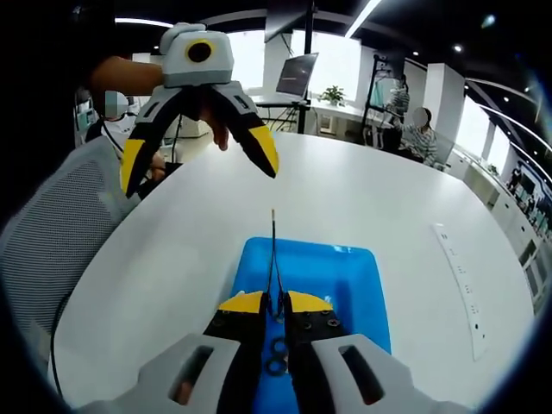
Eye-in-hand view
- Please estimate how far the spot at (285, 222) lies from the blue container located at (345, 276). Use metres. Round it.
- Between the spot at (285, 222) and the blue container located at (345, 276), the distance is 0.12 m.
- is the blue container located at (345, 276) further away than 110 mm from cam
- Yes.
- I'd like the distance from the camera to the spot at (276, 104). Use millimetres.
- The z-distance from the camera to the spot at (276, 104) is 653 mm.
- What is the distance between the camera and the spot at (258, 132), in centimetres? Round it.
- In camera coordinates, the spot at (258, 132) has a depth of 15 cm.
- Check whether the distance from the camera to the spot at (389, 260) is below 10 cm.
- No.
